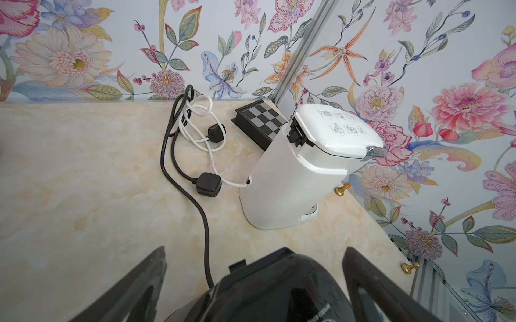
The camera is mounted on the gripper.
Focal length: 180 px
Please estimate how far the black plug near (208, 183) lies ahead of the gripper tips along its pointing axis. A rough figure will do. 23 cm
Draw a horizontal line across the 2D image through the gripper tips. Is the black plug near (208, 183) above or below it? above
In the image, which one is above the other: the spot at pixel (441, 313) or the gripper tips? the gripper tips
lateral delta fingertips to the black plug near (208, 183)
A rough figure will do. left 9 cm
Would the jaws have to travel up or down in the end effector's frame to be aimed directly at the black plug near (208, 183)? down
